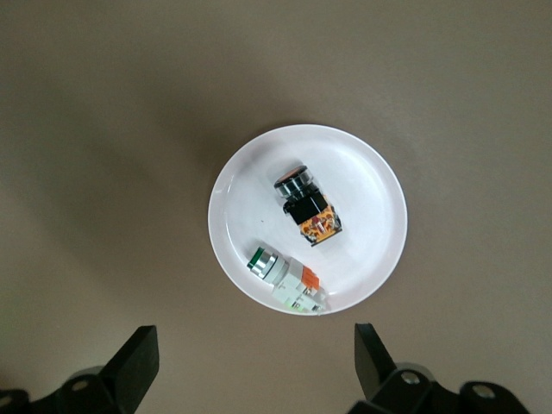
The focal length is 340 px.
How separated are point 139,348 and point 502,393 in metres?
0.123

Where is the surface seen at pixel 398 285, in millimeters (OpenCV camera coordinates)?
(121, 77, 334)

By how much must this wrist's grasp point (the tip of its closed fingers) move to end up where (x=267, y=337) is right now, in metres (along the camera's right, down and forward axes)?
(0.000, 0.082, 0.202)

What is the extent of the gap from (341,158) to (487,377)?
0.280 m

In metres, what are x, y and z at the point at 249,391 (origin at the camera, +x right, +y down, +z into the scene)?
(-0.033, 0.212, 0.385)

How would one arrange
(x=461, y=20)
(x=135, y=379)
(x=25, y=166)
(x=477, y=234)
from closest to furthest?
(x=135, y=379)
(x=461, y=20)
(x=477, y=234)
(x=25, y=166)

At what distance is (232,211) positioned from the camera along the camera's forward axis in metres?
0.328

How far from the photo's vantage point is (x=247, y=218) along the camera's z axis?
1.087 feet

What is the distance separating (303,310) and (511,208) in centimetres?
21.7

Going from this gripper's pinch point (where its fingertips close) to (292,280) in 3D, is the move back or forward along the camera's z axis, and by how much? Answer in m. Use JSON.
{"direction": "forward", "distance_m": 0.145}

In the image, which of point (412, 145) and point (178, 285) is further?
point (178, 285)

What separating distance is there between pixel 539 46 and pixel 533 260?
0.620 ft

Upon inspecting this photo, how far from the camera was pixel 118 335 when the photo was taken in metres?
0.387

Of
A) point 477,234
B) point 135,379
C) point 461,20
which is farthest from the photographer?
point 477,234

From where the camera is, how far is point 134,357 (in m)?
0.126

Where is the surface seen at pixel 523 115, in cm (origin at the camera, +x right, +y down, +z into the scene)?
(21.1, -8.0, 28.5)

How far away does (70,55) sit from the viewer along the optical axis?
31.5cm

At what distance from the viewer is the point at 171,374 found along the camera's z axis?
15.43 inches

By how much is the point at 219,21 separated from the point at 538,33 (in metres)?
0.265

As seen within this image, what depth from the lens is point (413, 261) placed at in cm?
32.7

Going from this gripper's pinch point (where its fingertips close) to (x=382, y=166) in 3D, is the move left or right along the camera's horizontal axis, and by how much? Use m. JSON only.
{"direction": "right", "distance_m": 0.103}

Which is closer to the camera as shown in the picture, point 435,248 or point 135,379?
point 135,379

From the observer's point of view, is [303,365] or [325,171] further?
[303,365]

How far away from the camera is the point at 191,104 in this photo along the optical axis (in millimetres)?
314

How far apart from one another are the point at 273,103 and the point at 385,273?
19.2 centimetres

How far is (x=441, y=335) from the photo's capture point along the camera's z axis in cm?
34.2

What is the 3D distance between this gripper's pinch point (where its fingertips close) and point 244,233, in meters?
0.175
